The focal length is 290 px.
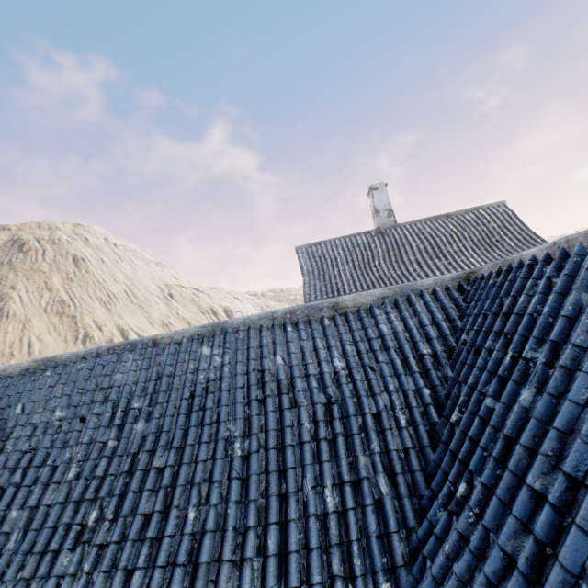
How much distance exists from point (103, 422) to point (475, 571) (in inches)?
167

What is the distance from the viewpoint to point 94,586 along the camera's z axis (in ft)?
8.93

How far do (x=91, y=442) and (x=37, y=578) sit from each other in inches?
50.5

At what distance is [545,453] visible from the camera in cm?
182

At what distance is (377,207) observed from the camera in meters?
14.8

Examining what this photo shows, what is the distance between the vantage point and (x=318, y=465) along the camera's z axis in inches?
123

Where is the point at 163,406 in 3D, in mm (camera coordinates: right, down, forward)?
(-1749, 1514, 3955)

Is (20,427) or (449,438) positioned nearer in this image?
(449,438)

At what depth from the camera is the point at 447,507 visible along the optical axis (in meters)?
2.47

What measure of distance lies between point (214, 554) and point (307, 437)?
1.34 meters

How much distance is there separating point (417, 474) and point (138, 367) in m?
3.97

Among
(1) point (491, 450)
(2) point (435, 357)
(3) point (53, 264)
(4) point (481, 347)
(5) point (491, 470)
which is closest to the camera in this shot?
(5) point (491, 470)

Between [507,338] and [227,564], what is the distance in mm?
3305

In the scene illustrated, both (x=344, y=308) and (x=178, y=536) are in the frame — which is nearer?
(x=178, y=536)

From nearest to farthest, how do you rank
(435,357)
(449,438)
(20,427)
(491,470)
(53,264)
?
(491,470)
(449,438)
(435,357)
(20,427)
(53,264)

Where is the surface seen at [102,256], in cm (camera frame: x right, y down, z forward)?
(-4923, -956, 7556)

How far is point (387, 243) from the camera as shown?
13742 millimetres

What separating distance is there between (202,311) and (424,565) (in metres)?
72.5

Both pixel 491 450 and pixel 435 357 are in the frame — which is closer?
pixel 491 450

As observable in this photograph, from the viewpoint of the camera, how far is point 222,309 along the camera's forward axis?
74.4m

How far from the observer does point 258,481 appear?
10.3 feet

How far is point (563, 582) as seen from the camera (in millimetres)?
1427

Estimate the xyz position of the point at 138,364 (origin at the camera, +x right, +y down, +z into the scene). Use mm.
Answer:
(-2377, 1073, 4488)
